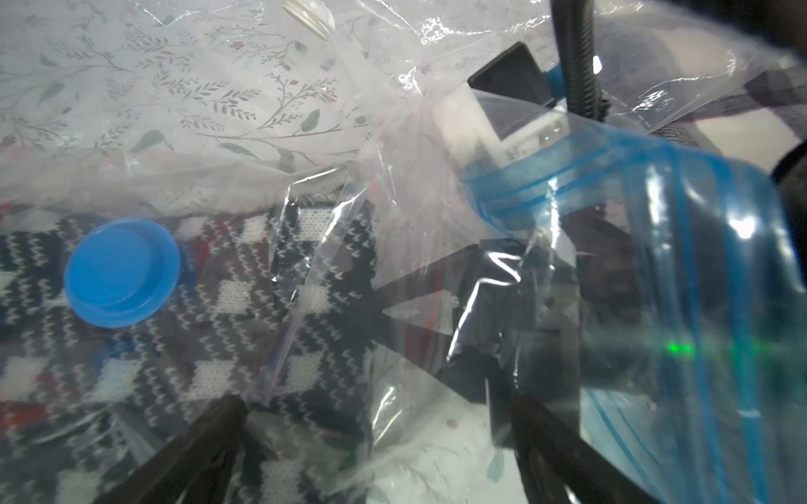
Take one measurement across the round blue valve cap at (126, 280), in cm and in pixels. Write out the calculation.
True size ≈ 4.6 cm
Edges: (95, 229), (149, 316)
Size in the image = √((149 − 95)² + (316 − 229)²) = 102 px
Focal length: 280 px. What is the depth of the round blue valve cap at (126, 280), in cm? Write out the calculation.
Distance from the camera = focal length × true size ÷ size in the image = 280 × 4.6 ÷ 102 = 12.6 cm
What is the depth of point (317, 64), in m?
0.30
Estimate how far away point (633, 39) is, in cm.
33.5
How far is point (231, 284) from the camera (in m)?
0.15
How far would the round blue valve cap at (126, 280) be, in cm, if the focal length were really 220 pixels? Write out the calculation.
Distance from the camera = focal length × true size ÷ size in the image = 220 × 4.6 ÷ 102 = 9.9 cm
